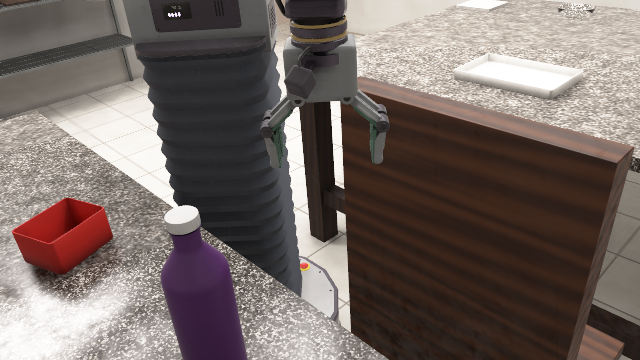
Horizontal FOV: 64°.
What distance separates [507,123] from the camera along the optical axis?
74.9 cm

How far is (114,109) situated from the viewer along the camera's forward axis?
4.326m

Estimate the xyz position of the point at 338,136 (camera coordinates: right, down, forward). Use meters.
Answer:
(0.130, -0.305, 3.584)

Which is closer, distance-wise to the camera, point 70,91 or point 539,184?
point 539,184

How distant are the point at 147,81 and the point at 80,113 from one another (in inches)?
136.31

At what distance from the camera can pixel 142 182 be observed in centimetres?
319.0

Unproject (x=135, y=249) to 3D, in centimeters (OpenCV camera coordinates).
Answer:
(-38.9, 14.7, 107.7)

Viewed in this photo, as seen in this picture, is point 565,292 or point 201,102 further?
point 201,102

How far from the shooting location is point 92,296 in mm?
958

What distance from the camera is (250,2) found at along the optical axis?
120.2 cm

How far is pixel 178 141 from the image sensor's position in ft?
4.261

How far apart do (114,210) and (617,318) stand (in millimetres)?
1522

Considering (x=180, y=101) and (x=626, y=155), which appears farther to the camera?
(x=180, y=101)

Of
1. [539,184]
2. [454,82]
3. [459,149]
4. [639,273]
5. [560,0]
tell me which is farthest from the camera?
[560,0]

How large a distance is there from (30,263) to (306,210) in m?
1.824

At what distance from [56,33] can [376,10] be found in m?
3.203

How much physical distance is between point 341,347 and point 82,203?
65.9cm

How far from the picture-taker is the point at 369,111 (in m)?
0.596

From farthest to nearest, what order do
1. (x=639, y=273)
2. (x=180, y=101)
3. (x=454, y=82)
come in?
(x=639, y=273) > (x=454, y=82) > (x=180, y=101)

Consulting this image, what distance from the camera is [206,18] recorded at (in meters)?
1.222

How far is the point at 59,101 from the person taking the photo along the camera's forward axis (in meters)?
4.580

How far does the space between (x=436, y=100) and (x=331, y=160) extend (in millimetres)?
1531

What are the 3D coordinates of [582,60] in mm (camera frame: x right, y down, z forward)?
(992, -452, 1931)
